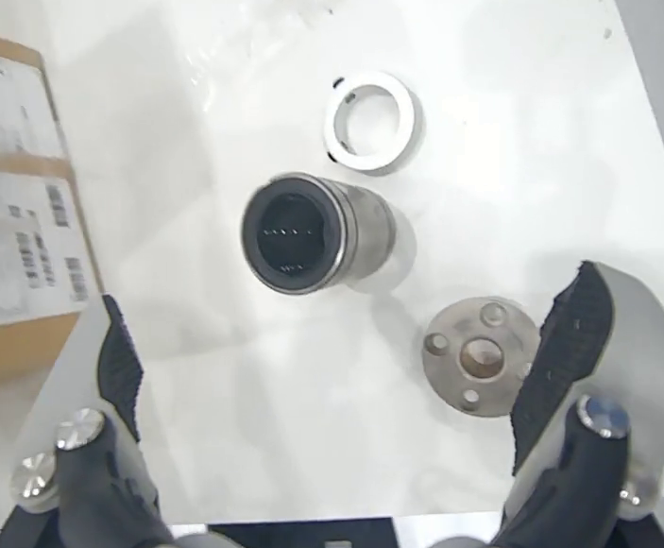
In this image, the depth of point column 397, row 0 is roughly 229 mm.
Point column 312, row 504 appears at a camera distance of 279 mm.
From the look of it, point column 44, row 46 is 347 mm from the camera.
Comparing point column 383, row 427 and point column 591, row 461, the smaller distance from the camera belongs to point column 591, row 461.
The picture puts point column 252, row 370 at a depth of 290 mm.
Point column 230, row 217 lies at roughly 287 mm from the camera.
